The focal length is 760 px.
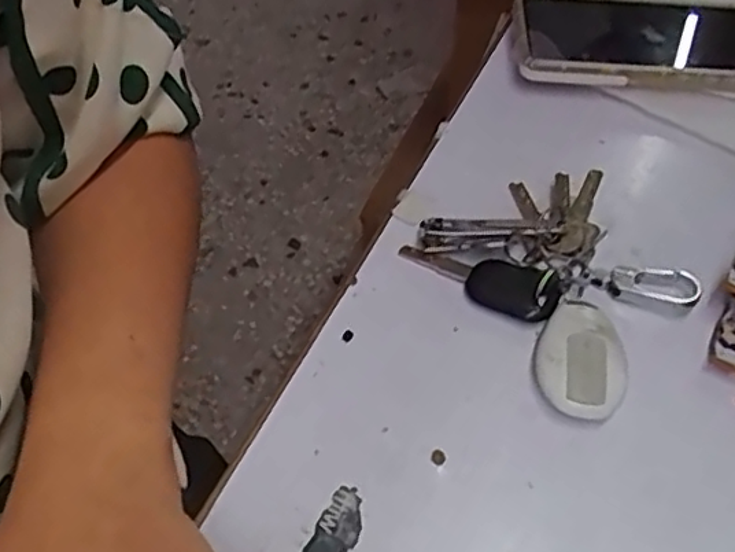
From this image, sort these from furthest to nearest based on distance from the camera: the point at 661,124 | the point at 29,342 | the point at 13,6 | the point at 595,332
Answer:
the point at 661,124 > the point at 595,332 > the point at 29,342 > the point at 13,6

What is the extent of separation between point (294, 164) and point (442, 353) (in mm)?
1214

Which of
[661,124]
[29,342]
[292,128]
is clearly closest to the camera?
[29,342]

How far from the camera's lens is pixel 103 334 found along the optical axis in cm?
30.1

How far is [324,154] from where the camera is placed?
155.3 centimetres

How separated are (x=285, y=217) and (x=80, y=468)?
119.7 centimetres

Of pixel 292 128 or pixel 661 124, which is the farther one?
pixel 292 128

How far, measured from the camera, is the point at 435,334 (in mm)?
356

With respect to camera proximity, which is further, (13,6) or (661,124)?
(661,124)

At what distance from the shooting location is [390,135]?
1637mm

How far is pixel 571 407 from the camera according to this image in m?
0.321

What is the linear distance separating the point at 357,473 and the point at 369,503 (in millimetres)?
14

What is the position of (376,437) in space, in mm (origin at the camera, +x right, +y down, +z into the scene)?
(4, 68, 320)

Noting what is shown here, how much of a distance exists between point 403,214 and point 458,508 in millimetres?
159

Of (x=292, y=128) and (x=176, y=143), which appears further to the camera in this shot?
(x=292, y=128)

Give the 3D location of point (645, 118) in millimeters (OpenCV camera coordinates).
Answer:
(165, -94, 460)

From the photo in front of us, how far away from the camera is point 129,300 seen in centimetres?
32.0

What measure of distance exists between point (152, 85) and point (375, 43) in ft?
5.245

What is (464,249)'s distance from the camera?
374 mm

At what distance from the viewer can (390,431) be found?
322 mm

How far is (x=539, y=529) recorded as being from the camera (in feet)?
0.966

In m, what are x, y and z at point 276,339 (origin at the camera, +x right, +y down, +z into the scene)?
(-0.154, 0.108, 1.280)
